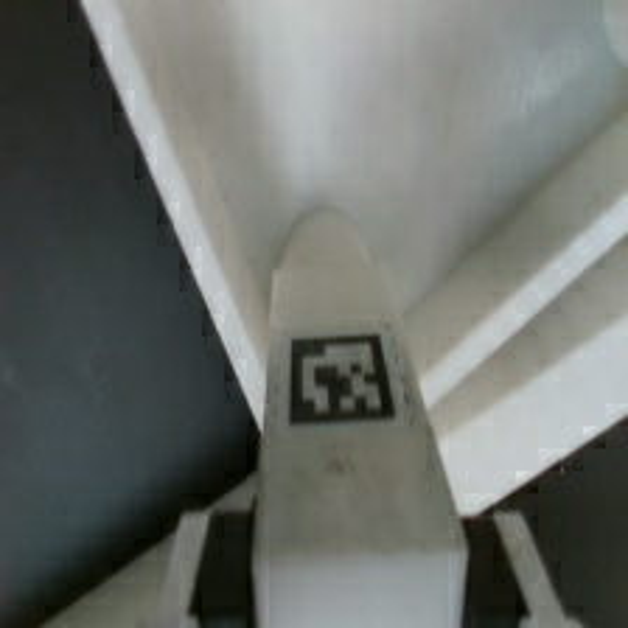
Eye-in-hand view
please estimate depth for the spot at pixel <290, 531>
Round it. Roughly 0.06 metres from the viewpoint.
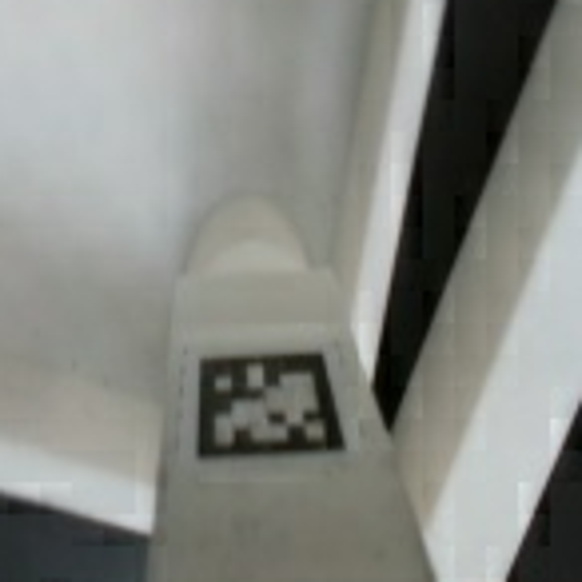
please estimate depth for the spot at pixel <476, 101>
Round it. Roughly 0.16 metres from the viewpoint.
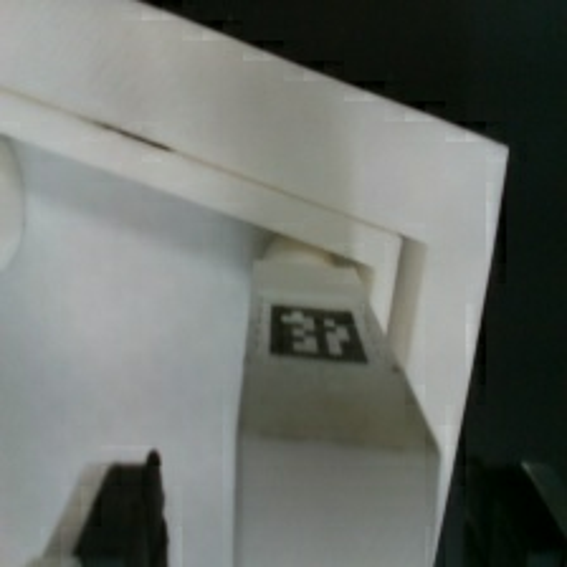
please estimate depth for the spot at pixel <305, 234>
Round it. Roughly 0.12 metres from the viewpoint.
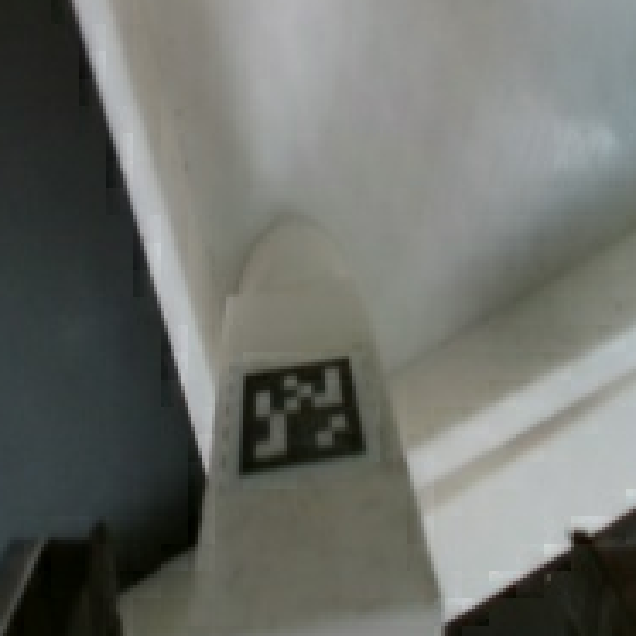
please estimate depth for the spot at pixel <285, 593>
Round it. Roughly 0.07 metres from the viewpoint.
